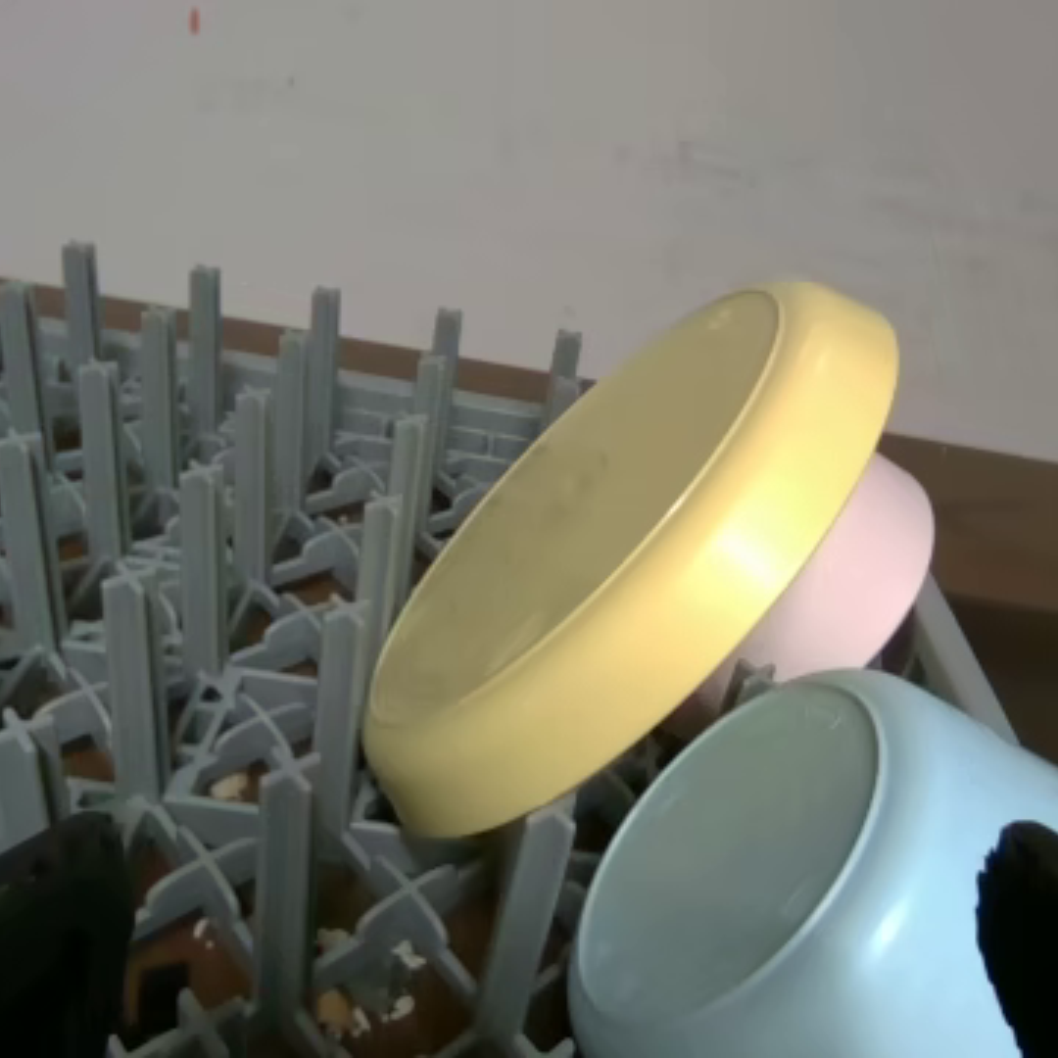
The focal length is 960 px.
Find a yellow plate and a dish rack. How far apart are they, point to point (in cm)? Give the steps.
Yellow plate: at (621, 559), depth ~ 19.0 cm
Dish rack: at (13, 589), depth ~ 29.7 cm
Gap across the image ~ 18.3 cm
Depth gap = 29.7 - 19.0 = 10.7 cm
Total distance = sqrt(gap across the image**2 + depth gap**2) = sqrt(18.3**2 + 10.7**2) = 21.2 cm
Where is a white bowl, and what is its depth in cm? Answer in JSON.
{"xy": [777, 927], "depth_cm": 15.5}
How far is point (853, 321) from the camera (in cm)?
21.9
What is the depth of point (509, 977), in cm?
21.7
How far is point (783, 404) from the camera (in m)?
0.194
